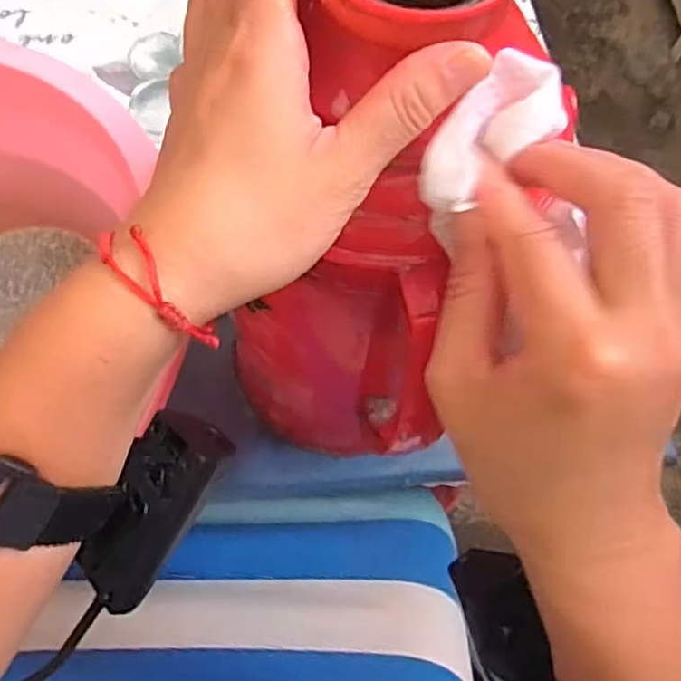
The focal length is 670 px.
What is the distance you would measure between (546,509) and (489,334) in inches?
2.23

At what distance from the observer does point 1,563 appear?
211 millimetres

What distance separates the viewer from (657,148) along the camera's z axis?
1.350 m

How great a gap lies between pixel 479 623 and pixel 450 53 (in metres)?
0.217

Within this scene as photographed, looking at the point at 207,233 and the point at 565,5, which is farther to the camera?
the point at 565,5

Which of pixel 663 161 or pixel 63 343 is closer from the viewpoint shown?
pixel 63 343

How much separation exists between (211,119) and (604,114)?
1.385 meters

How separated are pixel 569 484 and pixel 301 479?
329mm

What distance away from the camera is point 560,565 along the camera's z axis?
0.738ft

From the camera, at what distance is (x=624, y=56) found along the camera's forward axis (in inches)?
55.82

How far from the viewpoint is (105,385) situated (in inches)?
7.90

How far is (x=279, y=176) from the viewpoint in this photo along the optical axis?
7.64 inches

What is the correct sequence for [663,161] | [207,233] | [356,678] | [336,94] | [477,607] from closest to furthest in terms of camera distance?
[207,233]
[336,94]
[477,607]
[356,678]
[663,161]

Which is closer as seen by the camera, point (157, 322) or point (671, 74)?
point (157, 322)

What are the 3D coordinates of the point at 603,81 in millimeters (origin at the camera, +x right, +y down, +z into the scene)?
(558, -554, 1384)

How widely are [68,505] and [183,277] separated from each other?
0.084 metres

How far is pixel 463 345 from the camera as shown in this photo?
21.9cm

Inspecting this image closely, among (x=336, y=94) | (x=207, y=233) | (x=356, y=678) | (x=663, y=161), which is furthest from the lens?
(x=663, y=161)

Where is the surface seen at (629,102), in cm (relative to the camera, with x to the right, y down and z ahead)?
(60.8, -50.4, 137.8)

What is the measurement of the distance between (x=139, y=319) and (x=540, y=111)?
0.143 meters

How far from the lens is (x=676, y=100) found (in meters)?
1.391

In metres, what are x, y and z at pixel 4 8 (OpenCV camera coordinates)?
(-0.354, -0.349, 0.654)

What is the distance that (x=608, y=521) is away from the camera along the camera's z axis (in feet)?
0.696
